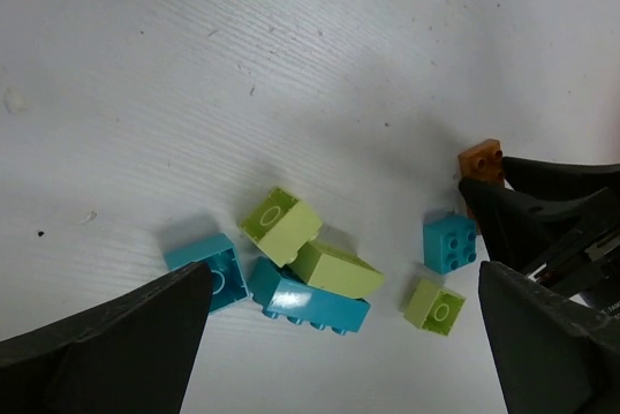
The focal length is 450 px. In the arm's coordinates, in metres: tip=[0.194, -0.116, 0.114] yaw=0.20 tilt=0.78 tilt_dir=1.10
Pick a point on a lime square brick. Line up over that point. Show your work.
Lime square brick: at (282, 224)
Where the gripper would land: (240, 202)
Error right in the picture ≈ 0.011 m
Error up in the picture ≈ -0.006 m
Picture right, in the arm's axes = (cos(yaw), sin(yaw)) = (cos(0.20), sin(0.20)) = (0.980, 0.199)
Picture up, in the arm's axes = (-sin(yaw), cos(yaw)) = (-0.199, 0.980)
Move = error right · picture right + error up · picture up = 0.011 · (0.980, 0.199) + (-0.006) · (-0.199, 0.980) = (0.012, -0.004) m
New position = tip + move = (0.194, -0.116) + (0.012, -0.004) = (0.206, -0.120) m
Length of the move = √(0.012² + (-0.004)²) = 0.013 m
Lined up already (within 0.02 m)? 0.013 < 0.02, so yes
